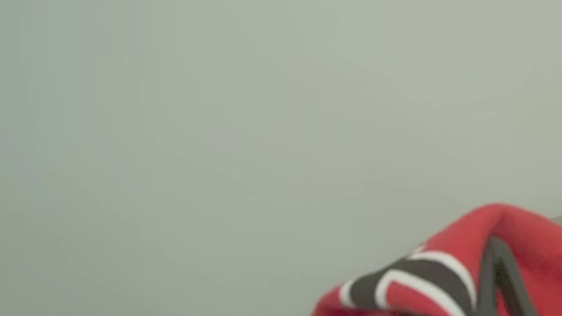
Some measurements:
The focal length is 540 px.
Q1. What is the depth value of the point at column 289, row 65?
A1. Its depth is about 60.4 cm.

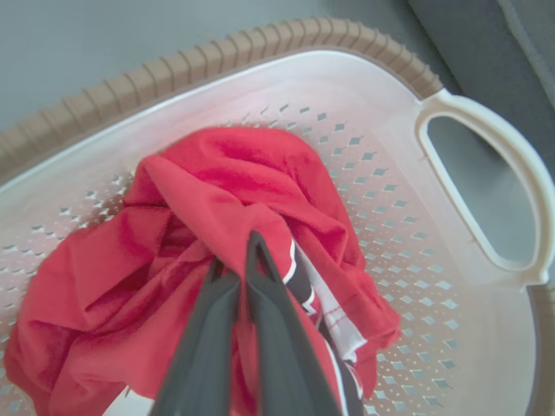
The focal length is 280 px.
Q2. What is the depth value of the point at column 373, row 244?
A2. Its depth is about 18.6 cm.

